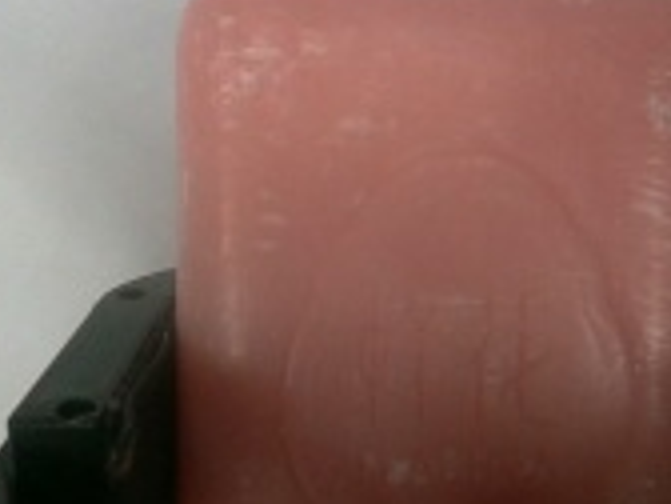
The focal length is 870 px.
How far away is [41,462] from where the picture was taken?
0.065 m

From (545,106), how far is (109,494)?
0.046 metres

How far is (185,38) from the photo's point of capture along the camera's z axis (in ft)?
0.251

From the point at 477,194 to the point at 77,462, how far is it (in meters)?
0.037

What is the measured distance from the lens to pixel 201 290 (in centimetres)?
7.5

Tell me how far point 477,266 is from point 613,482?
0.022m

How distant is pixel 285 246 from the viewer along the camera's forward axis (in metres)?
0.072

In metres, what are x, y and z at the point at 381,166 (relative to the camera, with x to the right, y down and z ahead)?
(0.004, -0.007, 0.071)

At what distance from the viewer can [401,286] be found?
70mm

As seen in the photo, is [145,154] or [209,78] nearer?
[209,78]

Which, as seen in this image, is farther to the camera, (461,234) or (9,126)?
(9,126)

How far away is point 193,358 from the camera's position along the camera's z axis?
0.076 meters

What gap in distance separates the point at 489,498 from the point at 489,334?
14mm

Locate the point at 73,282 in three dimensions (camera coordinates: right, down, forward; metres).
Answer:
(-0.036, 0.004, 0.121)

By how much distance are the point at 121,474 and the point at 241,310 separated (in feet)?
0.053

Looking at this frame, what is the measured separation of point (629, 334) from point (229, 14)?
4.3cm

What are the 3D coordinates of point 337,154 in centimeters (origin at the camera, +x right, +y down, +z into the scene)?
(0.0, -0.8, 7.2)

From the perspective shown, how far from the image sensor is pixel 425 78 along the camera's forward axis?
0.236ft

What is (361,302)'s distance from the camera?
0.230ft

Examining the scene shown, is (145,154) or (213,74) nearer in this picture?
(213,74)

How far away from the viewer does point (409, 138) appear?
0.071m
